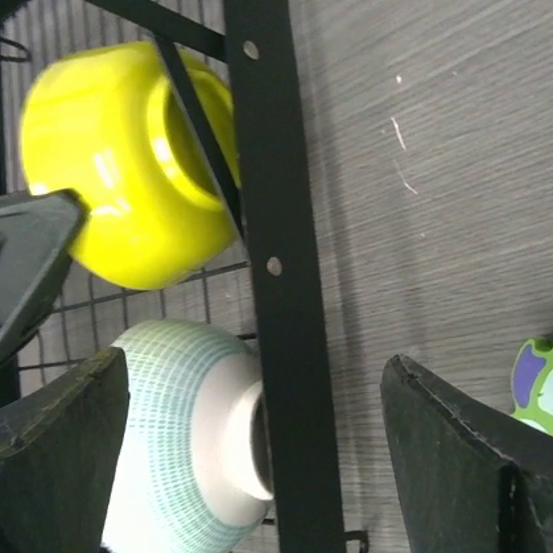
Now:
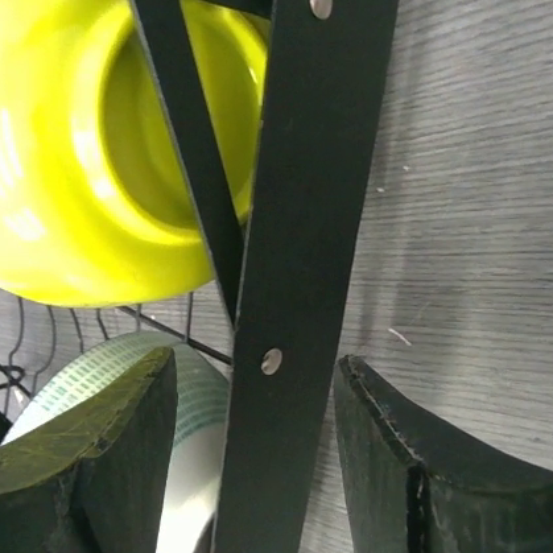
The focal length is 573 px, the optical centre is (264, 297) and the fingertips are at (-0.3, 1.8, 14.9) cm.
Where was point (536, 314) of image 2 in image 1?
[381, 313]
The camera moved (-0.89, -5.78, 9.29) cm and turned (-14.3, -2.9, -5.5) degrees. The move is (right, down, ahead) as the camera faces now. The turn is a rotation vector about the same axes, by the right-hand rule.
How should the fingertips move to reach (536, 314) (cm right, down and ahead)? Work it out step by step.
Same point in image 1: (381, 313)
Lens distortion: small
Without the rotation = (381, 313) rotated by (14.3, 2.9, 5.5) degrees = (420, 181)
Disparity in y = 181 − 314 = -133 px
Pixels from centre = 181 − 297 = -116 px
Depth = (focal length × move down − pixels from centre × move ahead) / disparity = (573 × (-5.78) − (-116) × 9.29) / (-133) = (-3311.94 − (-1077.64)) / (-133) = -2234.3 / (-133) = 16.8 cm
Right of the camera = (x − centre x) × depth / focal length = (536 − 264) × 16.8 / 573 = 8.0 cm
Down from the camera = (y − centre y) × depth / focal length = (314 − 297) × 16.8 / 573 = 0.5 cm
Offset = (right, down, depth) − fingertips = (8.0, 0.5, 16.8) − (-0.3, 1.8, 14.9) = (8.3, -1.3, 1.9) cm
Between the fingers? no
